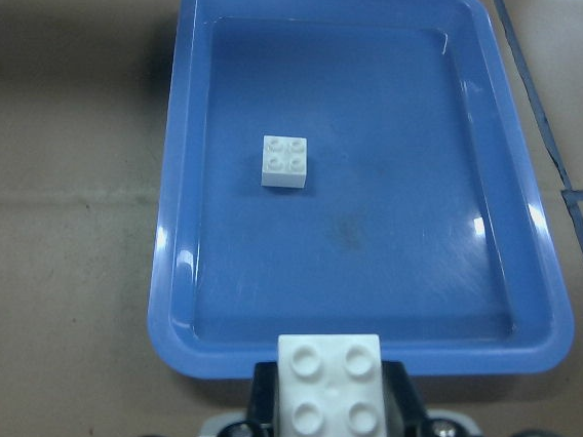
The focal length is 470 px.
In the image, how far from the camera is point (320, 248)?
0.34 meters

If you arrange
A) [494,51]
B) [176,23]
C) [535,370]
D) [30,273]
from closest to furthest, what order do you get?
[535,370] < [30,273] < [494,51] < [176,23]

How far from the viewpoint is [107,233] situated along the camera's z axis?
1.088 ft

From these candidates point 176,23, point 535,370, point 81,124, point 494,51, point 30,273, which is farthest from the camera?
point 176,23

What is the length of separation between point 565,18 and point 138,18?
411mm

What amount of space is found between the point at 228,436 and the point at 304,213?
246 mm

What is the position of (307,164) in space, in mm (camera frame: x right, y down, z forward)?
(12, -42, 367)

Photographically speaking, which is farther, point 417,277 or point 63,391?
point 417,277

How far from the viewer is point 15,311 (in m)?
0.30

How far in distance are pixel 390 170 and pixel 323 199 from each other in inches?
2.37

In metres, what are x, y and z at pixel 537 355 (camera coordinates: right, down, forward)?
(0.148, 0.082, 0.283)

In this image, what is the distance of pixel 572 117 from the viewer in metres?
0.41

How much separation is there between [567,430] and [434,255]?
0.446ft

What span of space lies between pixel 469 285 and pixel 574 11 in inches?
13.03

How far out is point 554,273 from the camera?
30.8 centimetres

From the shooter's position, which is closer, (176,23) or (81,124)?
(81,124)

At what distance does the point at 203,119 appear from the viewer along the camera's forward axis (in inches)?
14.80

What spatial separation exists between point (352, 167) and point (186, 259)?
5.70 inches

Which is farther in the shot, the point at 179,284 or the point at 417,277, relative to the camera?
the point at 417,277

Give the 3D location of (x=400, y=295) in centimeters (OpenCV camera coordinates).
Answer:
(7.5, 5.3, 32.6)

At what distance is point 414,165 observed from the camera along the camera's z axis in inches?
14.73

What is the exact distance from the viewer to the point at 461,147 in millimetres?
385

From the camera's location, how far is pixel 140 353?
0.30 meters
